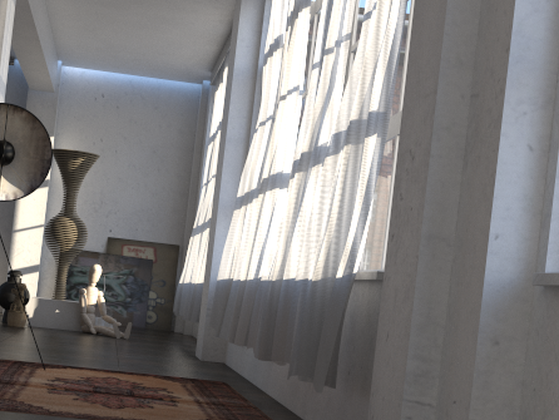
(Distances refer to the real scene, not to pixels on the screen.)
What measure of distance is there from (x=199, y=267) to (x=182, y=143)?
513 centimetres

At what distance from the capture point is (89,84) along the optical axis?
58.3 ft

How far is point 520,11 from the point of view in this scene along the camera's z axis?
3757mm

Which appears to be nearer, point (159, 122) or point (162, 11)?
point (162, 11)

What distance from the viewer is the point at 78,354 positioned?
9869 mm

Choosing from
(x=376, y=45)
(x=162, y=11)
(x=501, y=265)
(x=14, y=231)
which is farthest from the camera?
(x=14, y=231)

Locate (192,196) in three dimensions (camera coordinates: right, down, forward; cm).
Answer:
(-138, -21, 1752)

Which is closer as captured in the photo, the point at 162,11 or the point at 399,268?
the point at 399,268

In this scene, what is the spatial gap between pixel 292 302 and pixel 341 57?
153cm

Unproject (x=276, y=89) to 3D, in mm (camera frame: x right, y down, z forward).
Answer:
(-32, -1033, 9695)

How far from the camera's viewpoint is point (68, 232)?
561 inches

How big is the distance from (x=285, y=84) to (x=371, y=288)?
11.9 feet

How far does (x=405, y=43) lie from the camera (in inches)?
224

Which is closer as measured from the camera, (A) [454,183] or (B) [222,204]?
(A) [454,183]

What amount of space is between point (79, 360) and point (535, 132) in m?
6.14

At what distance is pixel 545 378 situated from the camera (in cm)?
350

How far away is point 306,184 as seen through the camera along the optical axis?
21.6 feet

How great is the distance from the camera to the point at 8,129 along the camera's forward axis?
27.5ft

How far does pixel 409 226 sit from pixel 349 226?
3.84 ft

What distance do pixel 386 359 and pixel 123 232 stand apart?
13.7 m

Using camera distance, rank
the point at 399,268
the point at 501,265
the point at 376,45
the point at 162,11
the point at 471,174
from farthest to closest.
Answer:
the point at 162,11 → the point at 376,45 → the point at 399,268 → the point at 471,174 → the point at 501,265

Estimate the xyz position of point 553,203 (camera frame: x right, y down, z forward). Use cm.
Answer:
(89, -2, 365)

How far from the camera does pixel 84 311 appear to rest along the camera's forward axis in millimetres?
13913
